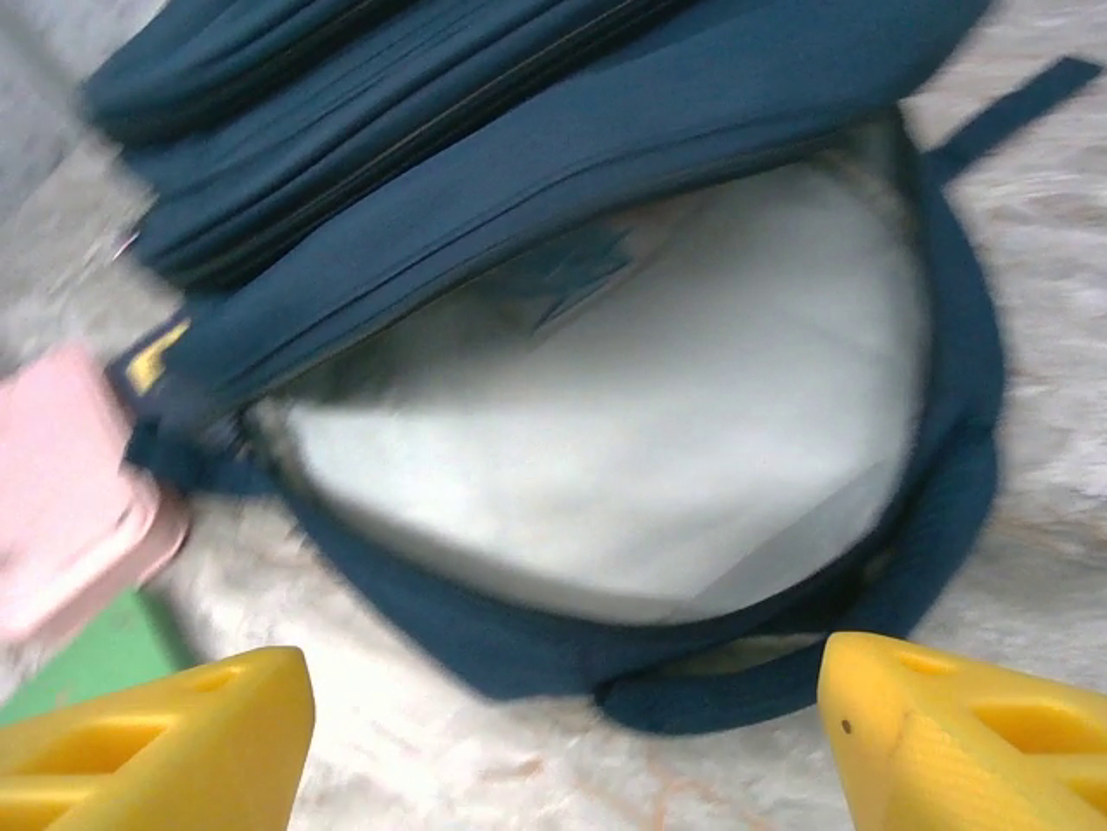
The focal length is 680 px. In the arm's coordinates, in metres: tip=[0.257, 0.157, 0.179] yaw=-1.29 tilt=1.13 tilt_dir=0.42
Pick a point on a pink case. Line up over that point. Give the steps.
Pink case: at (59, 494)
Spot straight below the gripper: (708, 822)
Error right in the image ≈ -0.309 m
Error up in the image ≈ 0.157 m
Image right, in the arm's axes = (cos(yaw), sin(yaw)) = (cos(-1.29), sin(-1.29)) = (0.277, -0.961)
Image up, in the arm's axes = (-sin(yaw), cos(yaw)) = (0.961, 0.277)
Move = error right × image right + error up × image up = -0.309 × (0.277, -0.961) + 0.157 × (0.961, 0.277) = (0.065, 0.340) m
Goal = tip + move = (0.257, 0.157) + (0.065, 0.340) = (0.322, 0.497) m
Distance to move = √(0.065² + 0.340²) = 0.346 m
Lined up before the move (within 0.02 m)? 0.346 ≥ 0.02, so no
